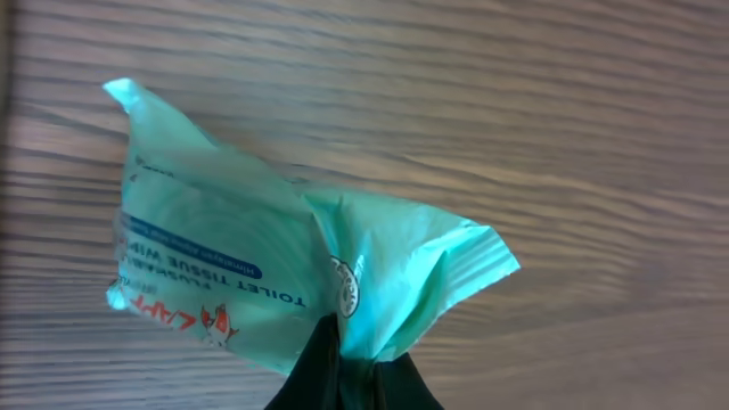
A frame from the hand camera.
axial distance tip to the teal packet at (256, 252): 3.7 centimetres
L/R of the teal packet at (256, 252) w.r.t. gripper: left
